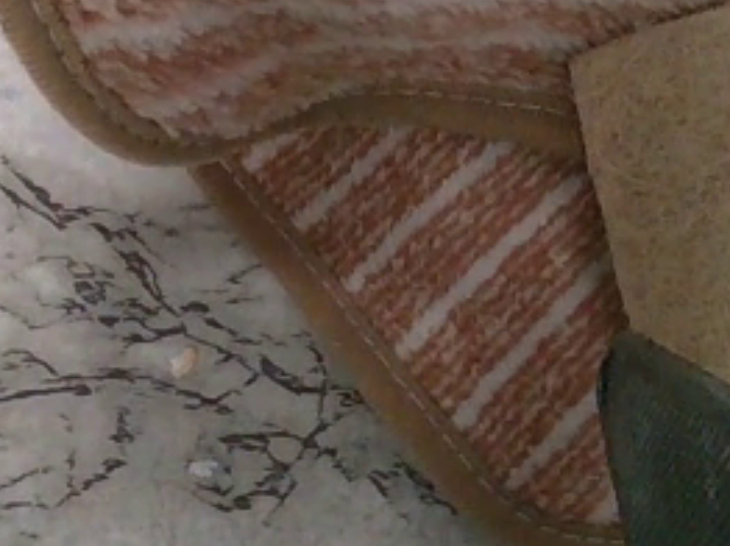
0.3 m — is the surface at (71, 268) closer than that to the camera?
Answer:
Yes
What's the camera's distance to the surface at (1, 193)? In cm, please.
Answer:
About 18.3 cm
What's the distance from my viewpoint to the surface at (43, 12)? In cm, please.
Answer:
About 13.0 cm
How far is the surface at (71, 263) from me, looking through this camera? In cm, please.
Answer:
About 18.1 cm
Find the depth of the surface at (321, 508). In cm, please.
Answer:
About 17.7 cm
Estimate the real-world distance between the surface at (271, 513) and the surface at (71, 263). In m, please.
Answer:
About 0.053 m
